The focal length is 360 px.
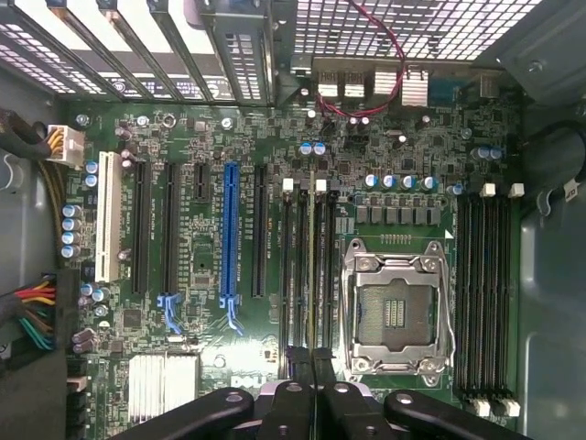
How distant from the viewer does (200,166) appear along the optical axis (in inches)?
9.80

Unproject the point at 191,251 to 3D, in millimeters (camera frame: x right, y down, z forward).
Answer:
(-70, 19, 253)

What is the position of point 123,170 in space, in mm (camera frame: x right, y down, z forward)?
(-118, -38, 250)

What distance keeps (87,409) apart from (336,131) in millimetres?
262

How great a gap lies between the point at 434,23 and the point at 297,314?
0.193 m

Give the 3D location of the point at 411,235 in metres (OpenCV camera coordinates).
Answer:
(0.085, 0.008, 0.257)

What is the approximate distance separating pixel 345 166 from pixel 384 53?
76 mm

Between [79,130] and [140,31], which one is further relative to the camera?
[79,130]

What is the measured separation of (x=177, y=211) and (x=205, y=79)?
0.091 meters

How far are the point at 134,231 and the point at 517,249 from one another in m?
0.271

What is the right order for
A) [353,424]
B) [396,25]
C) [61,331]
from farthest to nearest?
1. [61,331]
2. [396,25]
3. [353,424]

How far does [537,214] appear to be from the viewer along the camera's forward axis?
9.78 inches

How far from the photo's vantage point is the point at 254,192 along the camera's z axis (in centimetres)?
25.2

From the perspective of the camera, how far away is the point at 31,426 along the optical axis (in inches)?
7.68

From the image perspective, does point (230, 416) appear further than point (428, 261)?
No

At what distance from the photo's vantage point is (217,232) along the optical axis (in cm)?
25.4

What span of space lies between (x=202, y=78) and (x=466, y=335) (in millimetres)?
246

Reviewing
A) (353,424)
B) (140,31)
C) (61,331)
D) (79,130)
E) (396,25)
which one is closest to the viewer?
(353,424)

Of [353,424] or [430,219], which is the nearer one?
[353,424]

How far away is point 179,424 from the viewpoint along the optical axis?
78mm

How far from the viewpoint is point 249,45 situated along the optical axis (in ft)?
0.556

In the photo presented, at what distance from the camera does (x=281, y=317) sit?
0.253m

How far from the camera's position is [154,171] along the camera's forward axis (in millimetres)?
253
